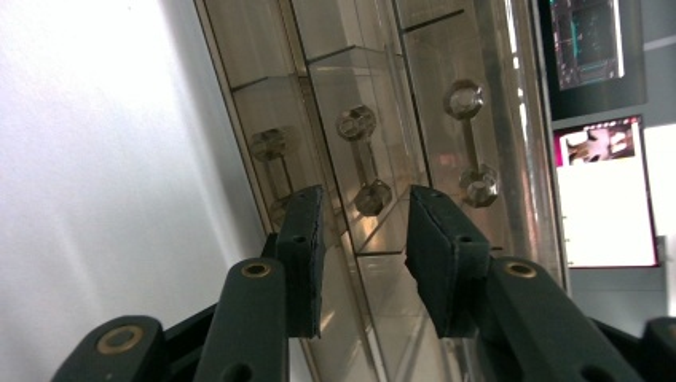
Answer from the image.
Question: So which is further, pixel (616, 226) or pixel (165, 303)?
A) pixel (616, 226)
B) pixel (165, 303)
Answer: A) pixel (616, 226)

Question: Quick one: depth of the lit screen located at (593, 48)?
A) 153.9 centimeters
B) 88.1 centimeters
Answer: A) 153.9 centimeters

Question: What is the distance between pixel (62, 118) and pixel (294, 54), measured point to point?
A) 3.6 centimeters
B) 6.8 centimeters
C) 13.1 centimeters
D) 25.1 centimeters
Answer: B) 6.8 centimeters

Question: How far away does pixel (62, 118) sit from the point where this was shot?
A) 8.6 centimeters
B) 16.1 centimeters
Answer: A) 8.6 centimeters

